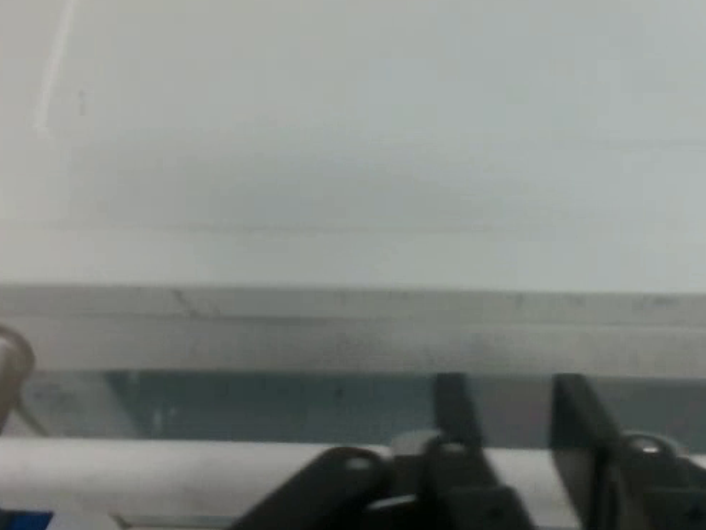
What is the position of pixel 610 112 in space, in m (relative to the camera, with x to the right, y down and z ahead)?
(0.083, -0.049, 0.277)

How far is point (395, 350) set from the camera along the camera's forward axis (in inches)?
10.60

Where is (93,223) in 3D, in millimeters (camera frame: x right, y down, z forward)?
(-78, -13, 264)

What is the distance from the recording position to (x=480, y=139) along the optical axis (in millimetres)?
274

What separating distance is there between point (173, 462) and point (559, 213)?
0.132 m

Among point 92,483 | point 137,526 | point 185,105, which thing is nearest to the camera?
point 92,483

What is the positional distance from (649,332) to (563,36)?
0.107 meters

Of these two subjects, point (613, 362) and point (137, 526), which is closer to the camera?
point (613, 362)

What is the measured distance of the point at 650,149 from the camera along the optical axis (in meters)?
0.268

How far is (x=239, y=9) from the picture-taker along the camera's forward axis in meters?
0.312

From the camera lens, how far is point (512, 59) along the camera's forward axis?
0.291 meters

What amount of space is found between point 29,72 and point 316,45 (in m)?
0.098

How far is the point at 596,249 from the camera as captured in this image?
0.820 feet

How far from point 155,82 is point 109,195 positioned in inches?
1.89

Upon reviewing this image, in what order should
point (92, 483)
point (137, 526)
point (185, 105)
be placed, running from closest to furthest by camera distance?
point (92, 483) → point (185, 105) → point (137, 526)

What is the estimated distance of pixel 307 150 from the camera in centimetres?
27.6

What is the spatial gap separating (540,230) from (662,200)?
0.038m

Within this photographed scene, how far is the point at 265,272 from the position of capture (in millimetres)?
251

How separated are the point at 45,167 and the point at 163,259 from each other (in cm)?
5.5

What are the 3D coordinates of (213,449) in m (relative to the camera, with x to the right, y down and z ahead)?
(-0.039, 0.051, 0.241)

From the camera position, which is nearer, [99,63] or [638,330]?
[638,330]

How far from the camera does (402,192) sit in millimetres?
266
